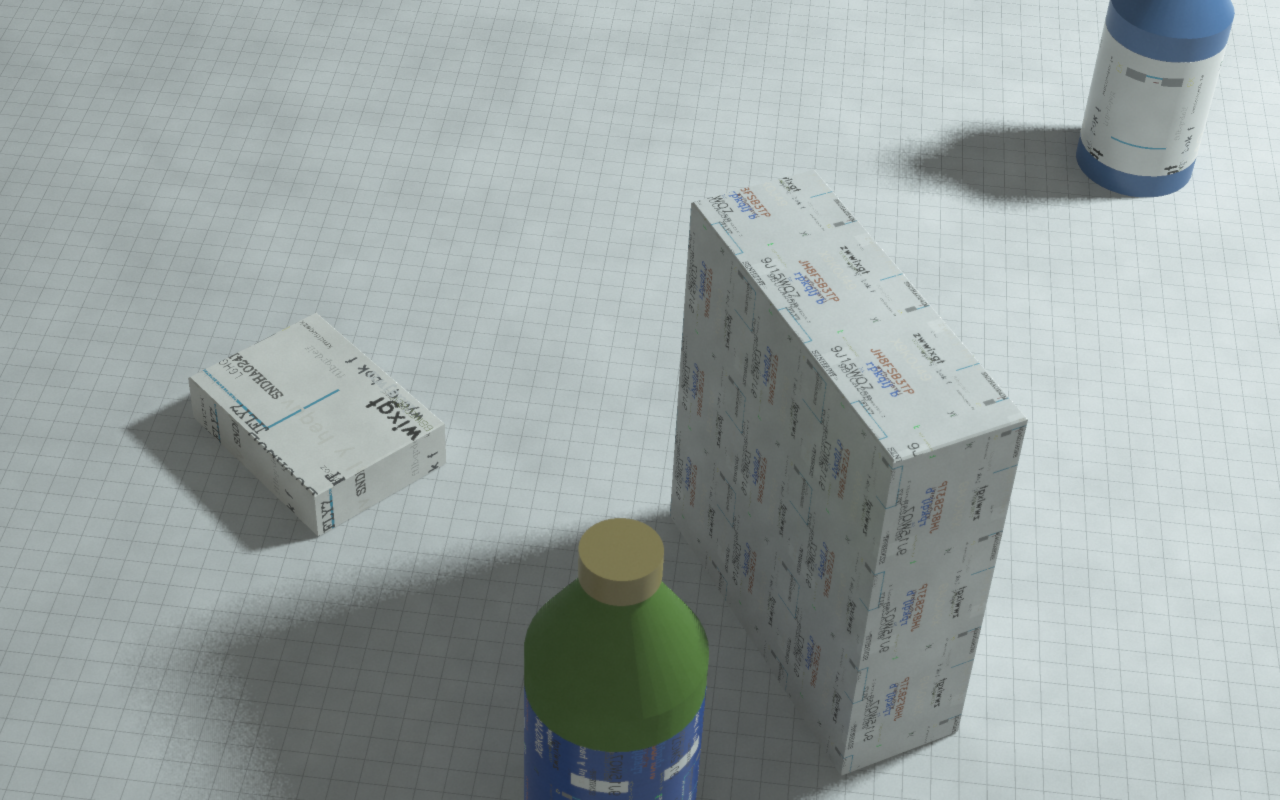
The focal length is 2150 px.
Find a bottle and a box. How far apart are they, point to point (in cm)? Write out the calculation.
Bottle: pixel (614, 678), depth ≈ 76.1 cm
Box: pixel (838, 466), depth ≈ 81.8 cm
Difference across the image ≈ 11.2 cm
Depth difference = 81.8 - 76.1 = 5.7 cm
Total distance = √(difference across the image² + depth difference²) = √(11.2² + 5.7²) = 12.6 cm
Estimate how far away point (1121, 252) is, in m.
1.163
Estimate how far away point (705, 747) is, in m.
0.911
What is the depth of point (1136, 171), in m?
1.188
